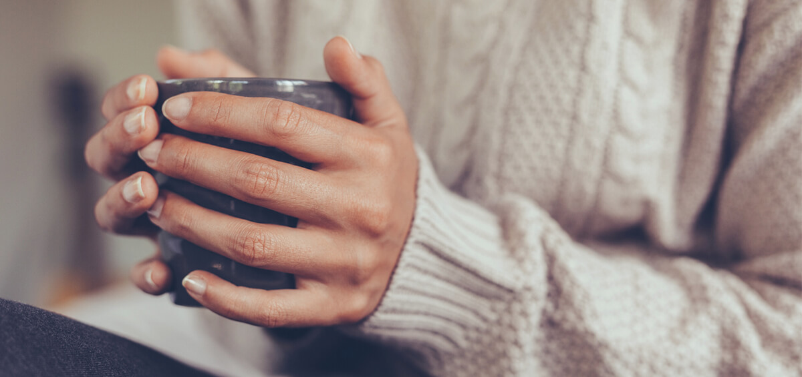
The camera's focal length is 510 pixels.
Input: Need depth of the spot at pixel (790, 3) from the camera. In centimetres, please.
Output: 25.2 centimetres.
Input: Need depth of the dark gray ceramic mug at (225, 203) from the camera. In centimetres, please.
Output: 20.1 centimetres.
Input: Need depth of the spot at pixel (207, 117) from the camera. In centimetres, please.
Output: 18.9 centimetres.
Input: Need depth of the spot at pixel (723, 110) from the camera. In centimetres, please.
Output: 28.7 centimetres.
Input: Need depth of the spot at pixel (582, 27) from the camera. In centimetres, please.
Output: 29.6 centimetres.
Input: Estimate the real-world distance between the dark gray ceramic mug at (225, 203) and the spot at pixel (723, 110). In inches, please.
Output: It comes to 10.7 inches.
